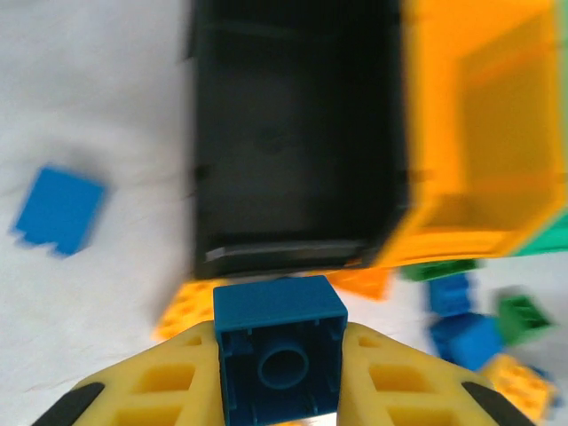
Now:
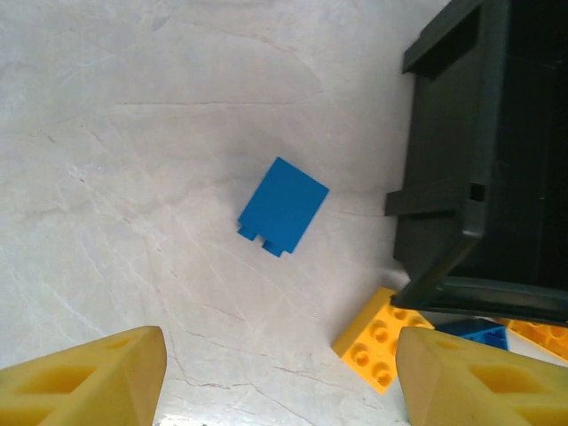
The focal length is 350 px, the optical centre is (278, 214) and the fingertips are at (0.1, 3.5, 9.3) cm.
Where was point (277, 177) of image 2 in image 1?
[46, 185]
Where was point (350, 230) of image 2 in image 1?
[157, 216]
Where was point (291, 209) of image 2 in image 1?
[64, 212]
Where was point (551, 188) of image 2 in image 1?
[348, 149]
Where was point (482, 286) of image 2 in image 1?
[246, 251]
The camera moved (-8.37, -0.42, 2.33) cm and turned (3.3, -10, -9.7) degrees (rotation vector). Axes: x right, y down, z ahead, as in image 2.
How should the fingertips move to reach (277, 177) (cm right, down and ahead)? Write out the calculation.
In image 1: (46, 185)
Lens distortion: small
Without the rotation = (46, 185) rotated by (-3.3, 10, 9.7) degrees = (132, 177)
Parallax in x = 132 - 277 = -145 px
Pixels from centre = 132 - 278 = -146 px
Depth = (focal length * move right - pixels from centre * move ahead) / parallax = (350 * (-8.37) - (-146) * 2.33) / (-145) = (-2929.5 - (-340.18)) / (-145) = -2589.32 / (-145) = 17.9 cm
Right of the camera = (x - centre x) * depth / focal length = (277 - 278) * 17.9 / 350 = -0.1 cm
Down from the camera = (y - centre y) * depth / focal length = (177 - 214) * 17.9 / 350 = -1.9 cm
From the fingertips = (right, down, depth) - fingertips = (-0.1, -1.9, 17.9) - (0.1, 3.5, 9.3) = (-0.2, -5.4, 8.6) cm
Between the fingers? no
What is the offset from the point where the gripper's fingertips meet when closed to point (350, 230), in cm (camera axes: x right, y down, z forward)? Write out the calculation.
In image 1: (157, 216)
Lens distortion: small
Without the rotation = (157, 216) rotated by (-3.3, 10, 9.7) degrees = (221, 221)
Parallax in x = 221 - 350 = -129 px
Pixels from centre = 221 - 278 = -57 px
Depth = (focal length * move right - pixels from centre * move ahead) / parallax = (350 * (-8.37) - (-57) * 2.33) / (-129) = (-2929.5 - (-132.81)) / (-129) = -2796.69 / (-129) = 21.7 cm
Right of the camera = (x - centre x) * depth / focal length = (350 - 278) * 21.7 / 350 = 4.5 cm
Down from the camera = (y - centre y) * depth / focal length = (230 - 214) * 21.7 / 350 = 1.0 cm
From the fingertips = (right, down, depth) - fingertips = (4.5, 1.0, 21.7) - (0.1, 3.5, 9.3) = (4.4, -2.5, 12.4) cm
Between the fingers? no
